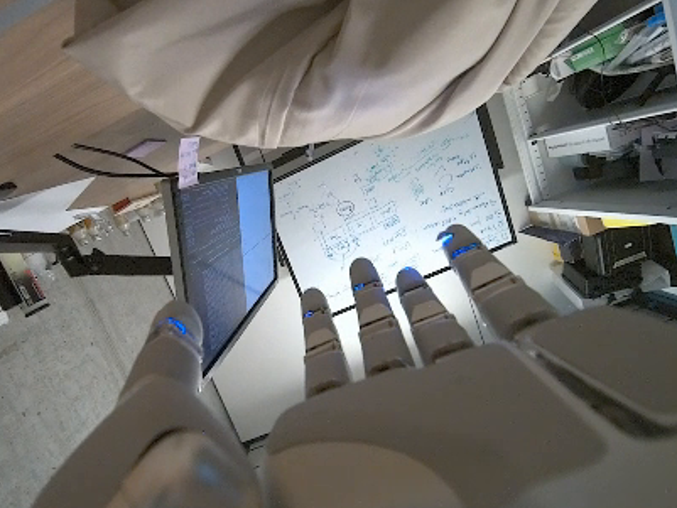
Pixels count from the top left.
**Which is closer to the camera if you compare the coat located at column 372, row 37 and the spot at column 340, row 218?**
Should be the coat located at column 372, row 37.

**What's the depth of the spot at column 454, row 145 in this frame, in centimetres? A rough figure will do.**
It's roughly 206 cm from the lens.

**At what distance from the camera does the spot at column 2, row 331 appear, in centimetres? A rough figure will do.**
I'd say 108 cm.

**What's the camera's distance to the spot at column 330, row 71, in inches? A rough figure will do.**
Estimated at 8 in.

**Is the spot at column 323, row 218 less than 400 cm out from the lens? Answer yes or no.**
yes

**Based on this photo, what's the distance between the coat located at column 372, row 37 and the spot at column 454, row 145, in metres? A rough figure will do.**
That's roughly 1.99 m.

